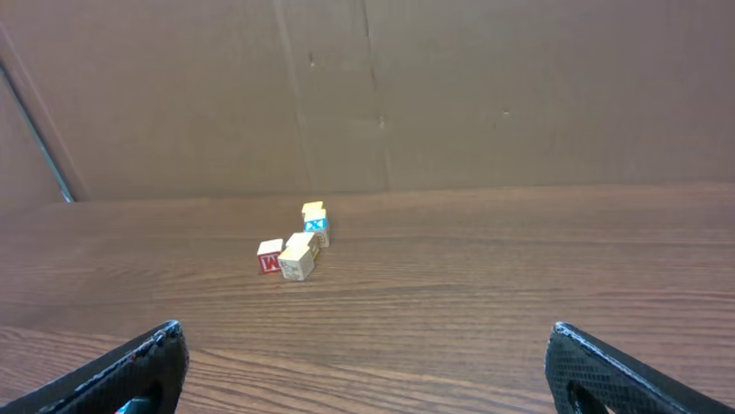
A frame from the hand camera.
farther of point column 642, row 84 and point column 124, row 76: point column 124, row 76
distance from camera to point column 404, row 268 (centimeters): 43.8
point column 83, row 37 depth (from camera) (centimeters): 70.5
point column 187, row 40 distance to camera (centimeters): 64.1
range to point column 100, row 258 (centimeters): 59.2
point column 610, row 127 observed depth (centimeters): 50.9
